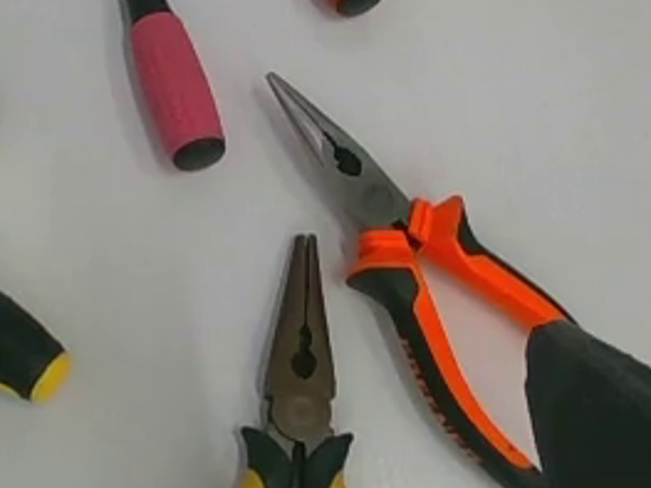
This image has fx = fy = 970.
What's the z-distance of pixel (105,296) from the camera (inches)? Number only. 12.2
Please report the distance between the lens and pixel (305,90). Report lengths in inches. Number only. 13.8
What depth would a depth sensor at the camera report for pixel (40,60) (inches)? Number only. 13.2
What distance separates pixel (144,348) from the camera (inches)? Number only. 12.1
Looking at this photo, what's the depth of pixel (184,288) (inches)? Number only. 12.5
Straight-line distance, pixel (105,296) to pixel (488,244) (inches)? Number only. 5.3
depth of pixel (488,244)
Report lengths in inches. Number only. 13.5
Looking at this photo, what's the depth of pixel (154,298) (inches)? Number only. 12.3
